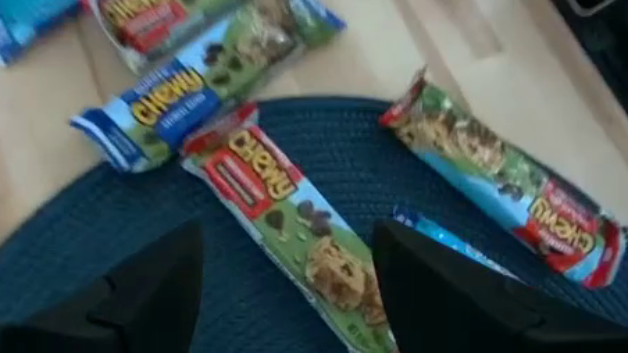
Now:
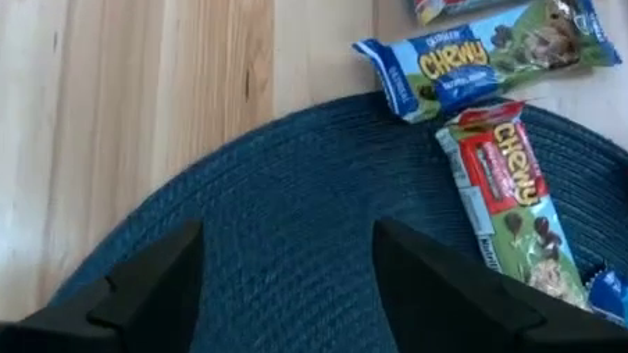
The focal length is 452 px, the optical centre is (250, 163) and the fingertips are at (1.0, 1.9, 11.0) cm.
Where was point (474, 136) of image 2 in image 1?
[213, 157]
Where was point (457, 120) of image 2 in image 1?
[186, 150]
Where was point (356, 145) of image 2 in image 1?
[119, 212]
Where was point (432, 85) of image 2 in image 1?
[154, 129]
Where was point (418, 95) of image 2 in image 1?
[143, 144]
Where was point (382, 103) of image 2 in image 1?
[110, 166]
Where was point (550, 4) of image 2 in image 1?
[257, 3]
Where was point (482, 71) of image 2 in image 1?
[201, 95]
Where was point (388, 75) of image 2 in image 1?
[107, 138]
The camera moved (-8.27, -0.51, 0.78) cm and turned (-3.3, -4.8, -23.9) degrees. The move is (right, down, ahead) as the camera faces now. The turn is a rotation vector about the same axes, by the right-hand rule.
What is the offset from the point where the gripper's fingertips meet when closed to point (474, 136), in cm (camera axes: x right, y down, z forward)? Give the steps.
Same point in image 1: (213, 157)
Lens distortion: small
Corrected for the turn = (213, 157) rotated by (3.3, 4.8, 23.9) degrees = (261, 125)
Shift in x = 261 - 474 = -213 px
Pixels from centre = 261 - 250 = 11 px
Depth = (focal length × move right - pixels from centre × move ahead) / shift = (452 × (-8.27) - 11 × 0.78) / (-213) = (-3738.04 - 8.58) / (-213) = -3746.62 / (-213) = 17.6 cm
Right of the camera = (x - centre x) × depth / focal length = (474 - 250) × 17.6 / 452 = 8.7 cm
Down from the camera = (y - centre y) × depth / focal length = (136 - 163) × 17.6 / 452 = -1.1 cm
From the fingertips = (right, down, depth) - fingertips = (8.7, -1.1, 17.6) - (1.0, 1.9, 11.0) = (7.7, -3.0, 6.6) cm
Would closing now pinch that exact spot? no
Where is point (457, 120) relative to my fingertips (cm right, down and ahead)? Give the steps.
Same point in image 1: (186, 150)
Lens distortion: small
Corrected for the turn = (186, 150) rotated by (3.3, 4.8, 23.9) degrees = (239, 108)
Shift in x = 239 - 457 = -218 px
Pixels from centre = 239 - 250 = -11 px
Depth = (focal length × move right - pixels from centre × move ahead) / shift = (452 × (-8.27) - (-11) × 0.78) / (-218) = (-3738.04 - (-8.58)) / (-218) = -3729.46 / (-218) = 17.1 cm
Right of the camera = (x - centre x) × depth / focal length = (457 - 250) × 17.1 / 452 = 7.8 cm
Down from the camera = (y - centre y) × depth / focal length = (120 - 163) × 17.1 / 452 = -1.6 cm
From the fingertips = (right, down, depth) - fingertips = (7.8, -1.6, 17.1) - (1.0, 1.9, 11.0) = (6.8, -3.5, 6.1) cm
Would closing now pinch that exact spot? no
